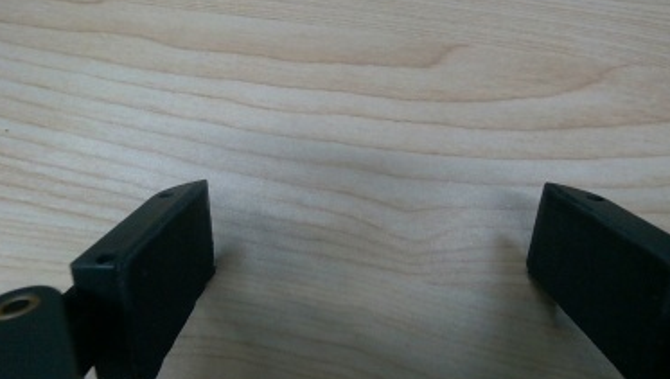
**Question:** Does the spot at (103, 230) lie beyond 0.2 meters of the camera?
Options: No | Yes
**Answer:** No

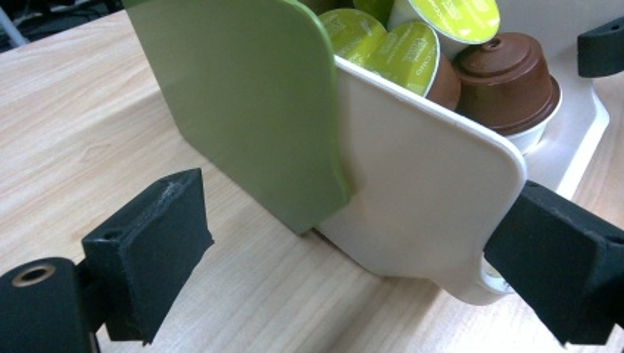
**Question:** Does the spot at (83, 115) lie beyond 0.2 meters of the camera?
Options: No | Yes
**Answer:** Yes

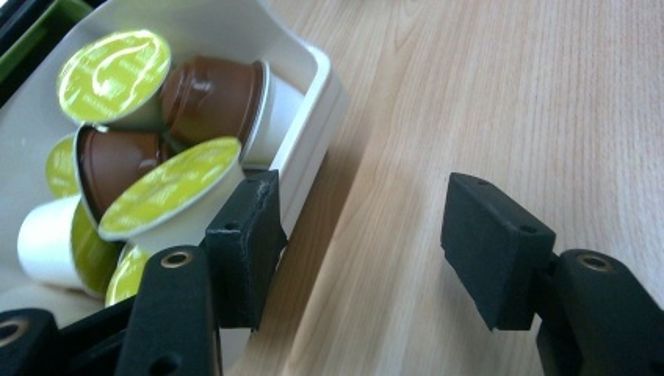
**Question:** Does the spot at (400, 68) lie beyond 0.09 meters of the camera?
Options: Yes | No
**Answer:** Yes

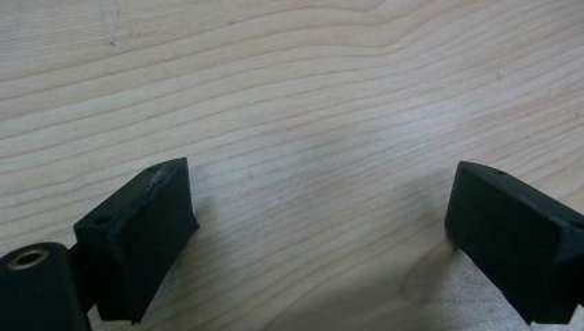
**Question:** Does the spot at (40, 73) lie beyond 0.062 meters of the camera?
Options: No | Yes
**Answer:** Yes

